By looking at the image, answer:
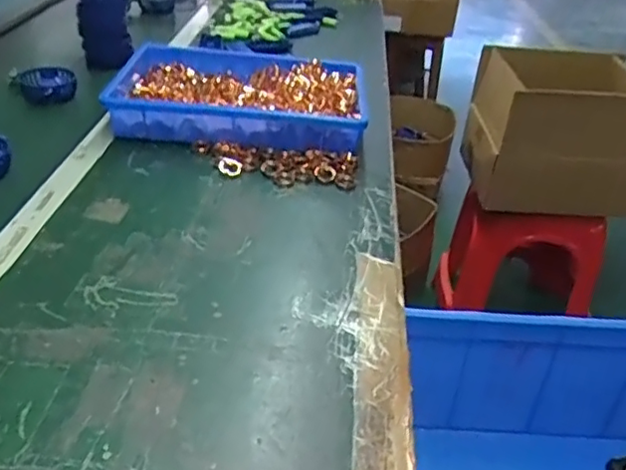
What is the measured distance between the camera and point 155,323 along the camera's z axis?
0.568 meters

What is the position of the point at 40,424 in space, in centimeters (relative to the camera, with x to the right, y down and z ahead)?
(-20.7, 14.4, 46.7)

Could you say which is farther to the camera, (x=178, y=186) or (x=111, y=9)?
(x=111, y=9)

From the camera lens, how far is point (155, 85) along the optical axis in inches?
37.70

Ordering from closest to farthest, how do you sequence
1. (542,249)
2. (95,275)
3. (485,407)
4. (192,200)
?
(95,275) < (192,200) < (485,407) < (542,249)

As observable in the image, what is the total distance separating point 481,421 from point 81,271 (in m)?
0.634

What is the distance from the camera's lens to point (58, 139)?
109.1 cm

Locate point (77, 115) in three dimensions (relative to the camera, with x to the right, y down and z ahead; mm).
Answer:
(-424, -216, 1106)

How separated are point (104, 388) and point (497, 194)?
0.997 meters

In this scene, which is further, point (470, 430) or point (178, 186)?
point (470, 430)

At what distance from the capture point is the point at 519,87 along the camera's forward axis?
117.0cm

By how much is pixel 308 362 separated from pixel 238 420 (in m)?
0.084

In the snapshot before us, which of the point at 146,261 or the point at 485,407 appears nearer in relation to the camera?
the point at 146,261

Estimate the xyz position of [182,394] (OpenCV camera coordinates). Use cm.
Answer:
(-10.7, 13.1, 50.2)

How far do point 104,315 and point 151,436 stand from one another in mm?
148

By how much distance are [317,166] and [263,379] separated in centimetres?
37.1

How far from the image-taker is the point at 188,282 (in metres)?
0.621

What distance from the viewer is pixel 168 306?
58.6 cm

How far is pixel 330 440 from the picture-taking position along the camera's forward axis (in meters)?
0.479

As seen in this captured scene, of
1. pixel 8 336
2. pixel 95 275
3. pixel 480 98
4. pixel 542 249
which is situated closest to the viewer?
pixel 8 336

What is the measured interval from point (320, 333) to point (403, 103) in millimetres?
1730

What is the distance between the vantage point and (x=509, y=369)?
88.9 cm

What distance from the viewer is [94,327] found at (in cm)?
55.6
